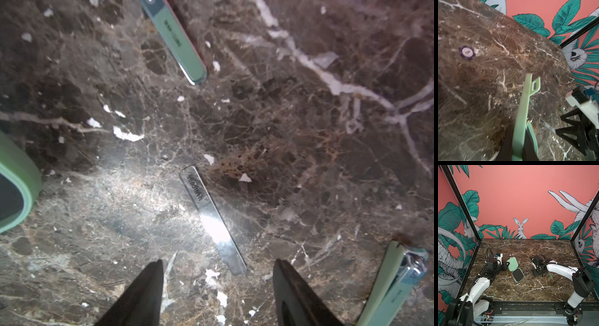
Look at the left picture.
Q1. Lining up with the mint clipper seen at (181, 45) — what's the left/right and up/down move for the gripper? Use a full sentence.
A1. To center the mint clipper seen at (181, 45) on the tool axis, the gripper moves 21 mm left and 99 mm up.

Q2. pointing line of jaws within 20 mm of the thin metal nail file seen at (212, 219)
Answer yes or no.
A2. Yes.

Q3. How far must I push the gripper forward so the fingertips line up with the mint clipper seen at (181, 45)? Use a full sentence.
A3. In the gripper's forward direction, the gap from the tips to the mint clipper seen at (181, 45) measures 61 mm.

